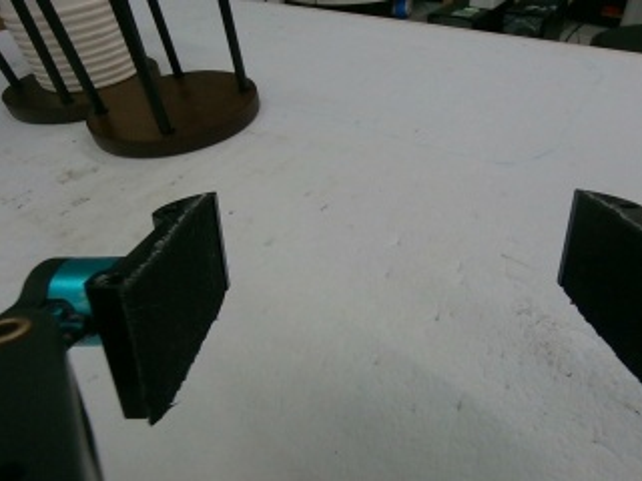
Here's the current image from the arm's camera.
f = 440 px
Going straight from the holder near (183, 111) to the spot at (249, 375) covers 194 mm.
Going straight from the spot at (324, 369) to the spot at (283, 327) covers 23 mm.
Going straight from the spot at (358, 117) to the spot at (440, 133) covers 55 mm.
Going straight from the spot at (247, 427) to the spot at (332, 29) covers 390 mm.
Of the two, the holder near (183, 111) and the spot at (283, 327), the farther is the holder near (183, 111).
